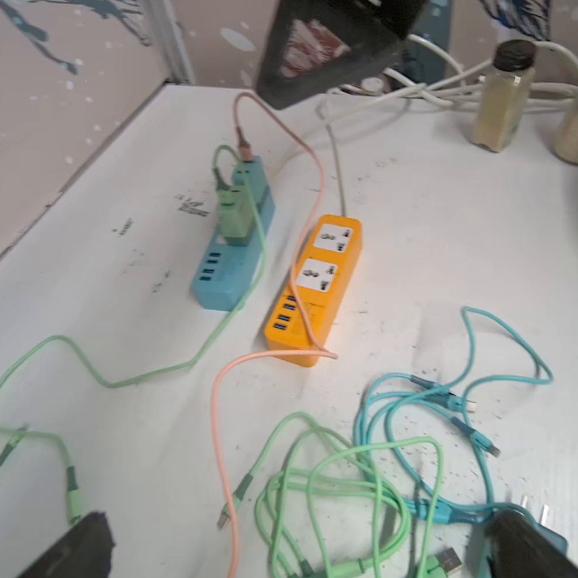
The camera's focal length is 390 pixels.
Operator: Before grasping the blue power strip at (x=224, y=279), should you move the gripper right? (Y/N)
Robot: N
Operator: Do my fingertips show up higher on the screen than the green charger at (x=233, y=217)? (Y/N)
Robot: N
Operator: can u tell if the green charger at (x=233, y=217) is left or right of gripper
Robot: left
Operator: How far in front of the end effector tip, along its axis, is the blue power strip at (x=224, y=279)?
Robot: 30.7 cm
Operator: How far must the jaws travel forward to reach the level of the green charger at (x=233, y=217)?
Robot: 32.5 cm
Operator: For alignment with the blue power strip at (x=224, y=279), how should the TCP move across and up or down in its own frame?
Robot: left: 7.4 cm and down: 7.1 cm
